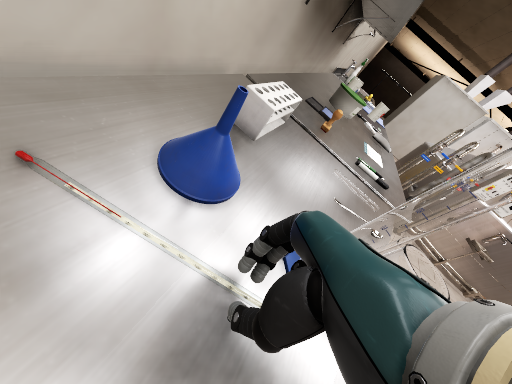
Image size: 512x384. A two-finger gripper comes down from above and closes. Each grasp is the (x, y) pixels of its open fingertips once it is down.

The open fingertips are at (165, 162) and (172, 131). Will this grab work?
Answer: No

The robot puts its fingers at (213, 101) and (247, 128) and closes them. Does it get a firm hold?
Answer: Yes

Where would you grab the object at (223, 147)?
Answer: [[217, 113], [240, 125]]

